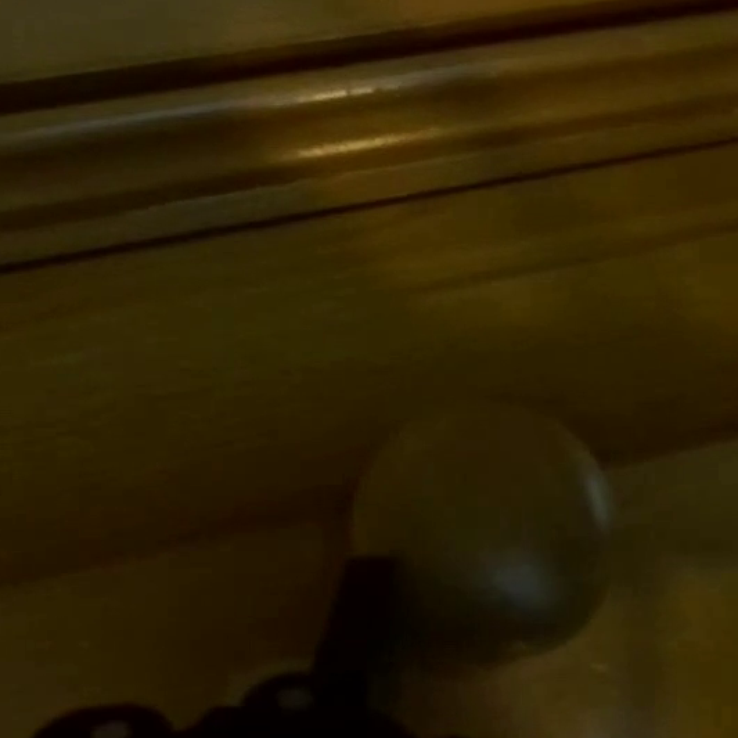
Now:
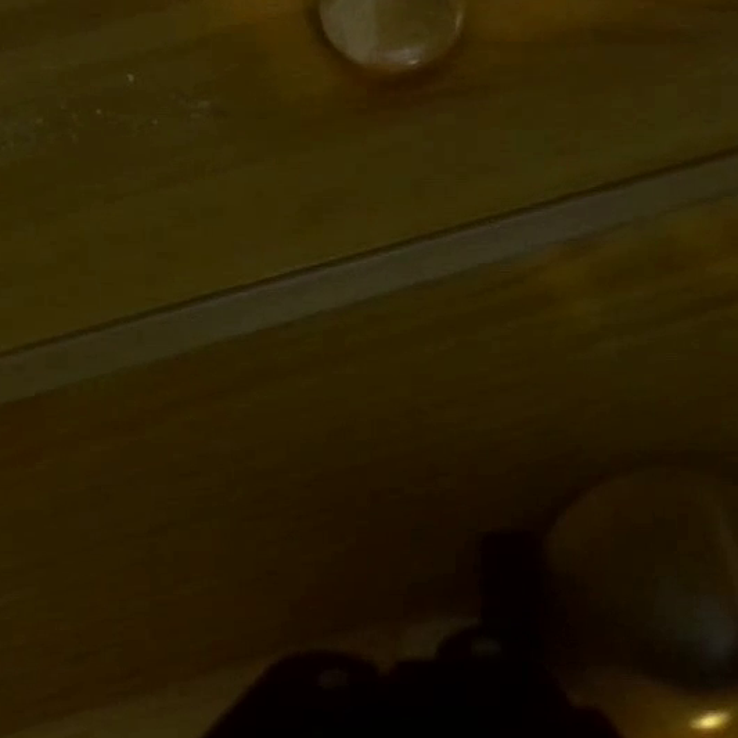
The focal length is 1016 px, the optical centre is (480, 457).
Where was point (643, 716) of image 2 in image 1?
moved
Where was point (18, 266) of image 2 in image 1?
out of view
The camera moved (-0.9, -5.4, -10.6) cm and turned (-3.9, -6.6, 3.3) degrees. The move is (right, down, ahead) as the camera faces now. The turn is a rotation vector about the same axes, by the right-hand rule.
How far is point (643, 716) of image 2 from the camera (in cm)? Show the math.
Match in image 1: it moved, so can't triangulate
Depth ~ 14.4 cm
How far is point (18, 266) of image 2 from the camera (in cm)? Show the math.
Match in image 1: out of view, so can't triangulate
Depth ~ 22.8 cm
